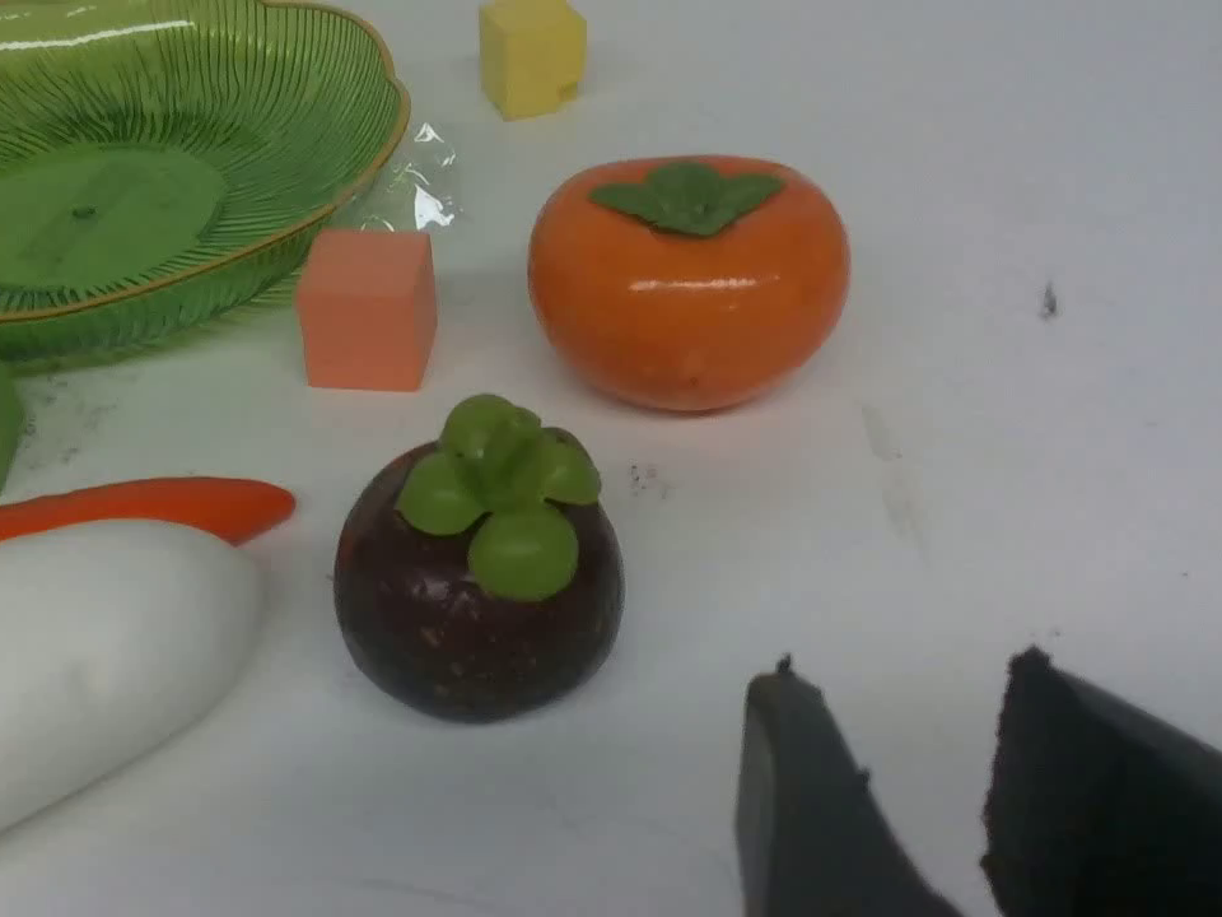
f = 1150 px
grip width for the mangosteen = 6.4 centimetres
